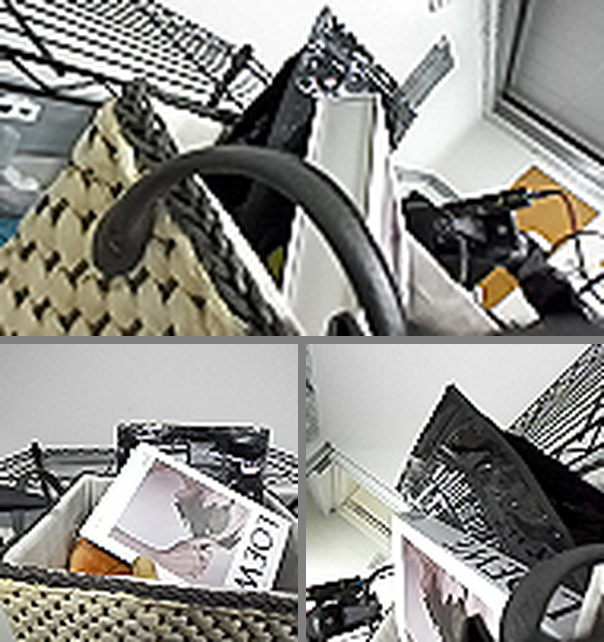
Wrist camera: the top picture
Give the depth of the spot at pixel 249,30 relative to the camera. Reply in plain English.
It's roughly 0.91 metres from the lens.
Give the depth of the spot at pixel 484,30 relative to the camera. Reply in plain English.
It's roughly 2.07 metres from the lens.
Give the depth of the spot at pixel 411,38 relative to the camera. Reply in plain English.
It's roughly 1.52 metres from the lens.
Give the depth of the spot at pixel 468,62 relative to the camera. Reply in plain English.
It's roughly 2.32 metres from the lens.
